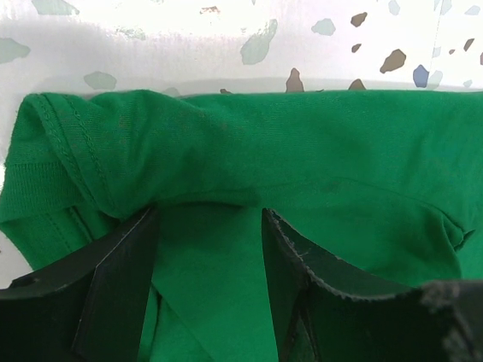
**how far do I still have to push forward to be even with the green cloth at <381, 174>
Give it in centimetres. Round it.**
4 cm

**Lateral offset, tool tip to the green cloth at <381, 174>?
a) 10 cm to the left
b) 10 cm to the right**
b) 10 cm to the right

